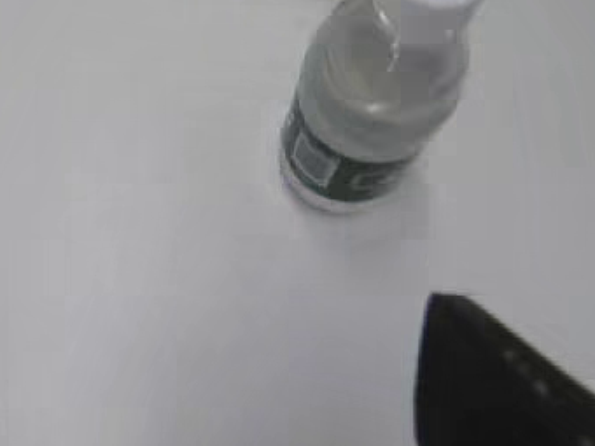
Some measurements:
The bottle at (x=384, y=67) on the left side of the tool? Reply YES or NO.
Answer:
NO
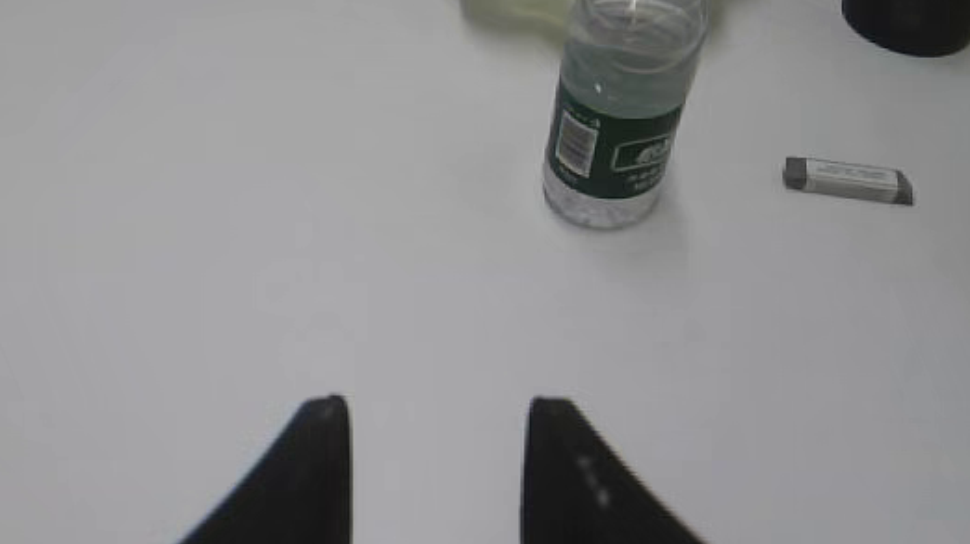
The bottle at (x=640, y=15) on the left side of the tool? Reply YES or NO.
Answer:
NO
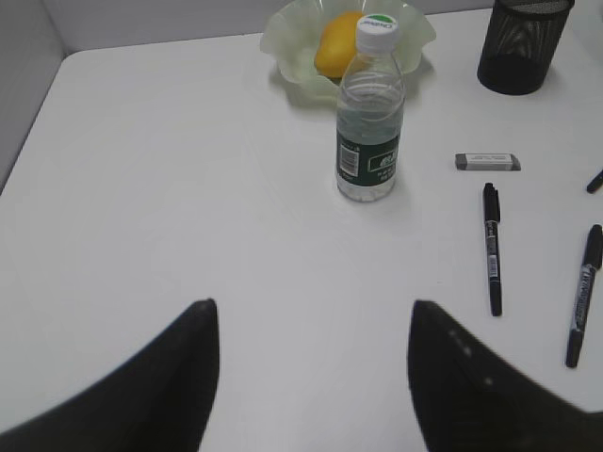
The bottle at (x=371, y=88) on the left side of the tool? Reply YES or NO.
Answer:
NO
